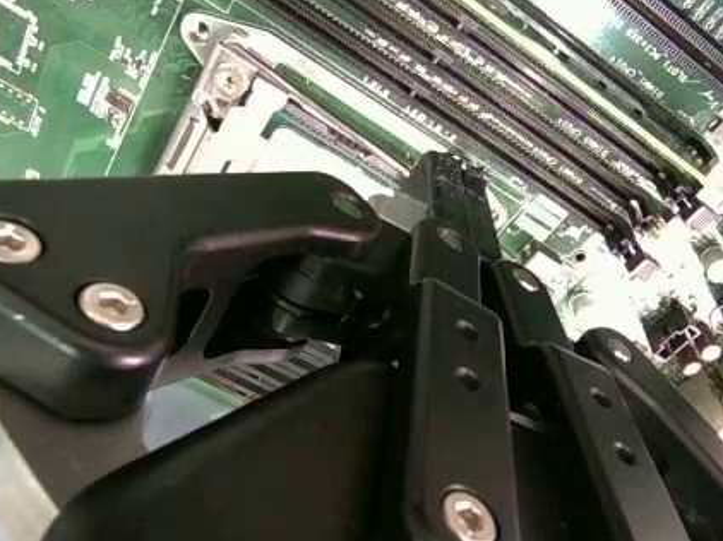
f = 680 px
What is the depth value of the point at (711, 50)?
164 millimeters
Which is closer: the point at (17, 406), the point at (677, 237)?
the point at (17, 406)
Estimate the distance that separates the point at (711, 50) and the point at (470, 362).
120 millimeters
How far away does the point at (470, 362) sit from the point where this was shot?
92 millimeters
The point at (298, 146) or the point at (454, 254): which one is nearer the camera?
the point at (454, 254)
How far does the point at (677, 237) sit from the point at (117, 103)?
161 millimeters
Is the point at (117, 103) at less than 370 millimeters from the camera? Reply YES or NO.
YES
